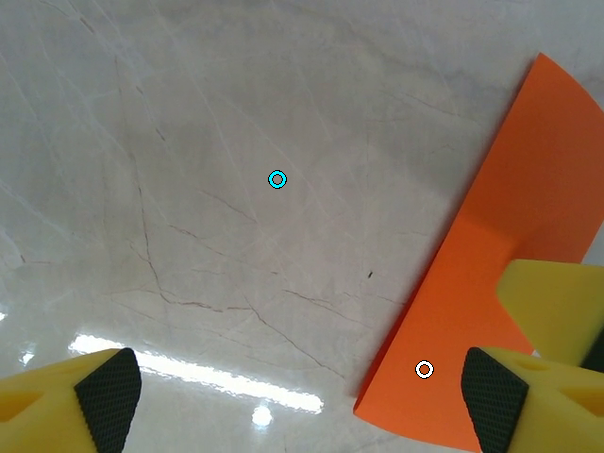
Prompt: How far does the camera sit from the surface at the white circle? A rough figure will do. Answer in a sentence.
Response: The image puts the surface at the white circle at a depth of 19 cm.

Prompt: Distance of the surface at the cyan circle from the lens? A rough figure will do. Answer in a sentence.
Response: The surface at the cyan circle is at a depth of 15 cm.

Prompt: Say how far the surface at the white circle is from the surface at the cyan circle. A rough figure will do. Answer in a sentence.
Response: As the crow flies, the surface at the white circle to the surface at the cyan circle is 12 cm.

